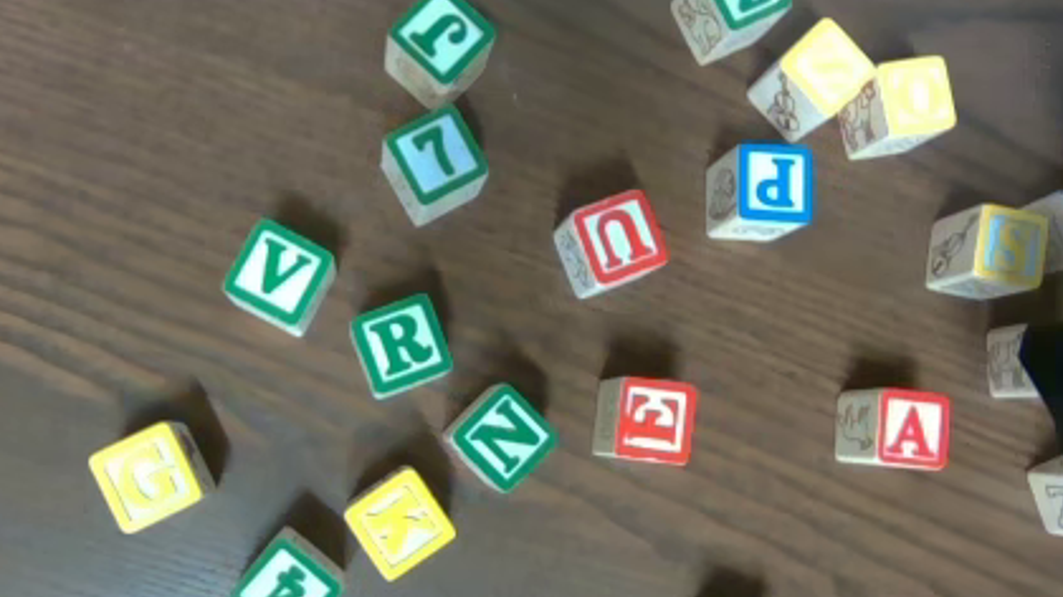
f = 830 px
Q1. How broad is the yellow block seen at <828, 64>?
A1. 2.8 centimeters

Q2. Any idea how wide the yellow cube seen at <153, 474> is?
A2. 3.3 centimeters

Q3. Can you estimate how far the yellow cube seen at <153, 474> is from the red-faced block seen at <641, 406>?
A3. 17.7 centimeters

